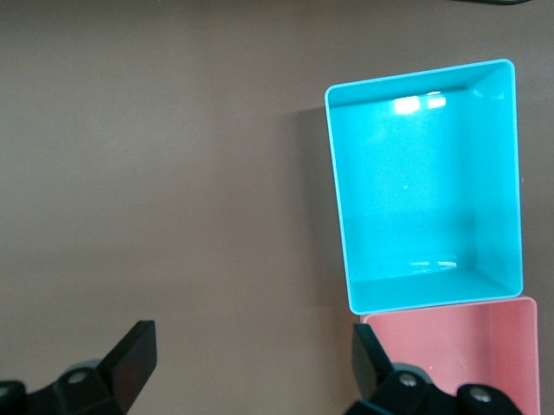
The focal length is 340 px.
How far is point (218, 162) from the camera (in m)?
0.559
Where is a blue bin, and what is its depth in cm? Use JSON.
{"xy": [424, 142], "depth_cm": 53.7}
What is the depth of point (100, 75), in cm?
55.0
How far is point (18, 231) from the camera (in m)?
0.597
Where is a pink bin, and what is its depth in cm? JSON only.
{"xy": [478, 341], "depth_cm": 57.8}
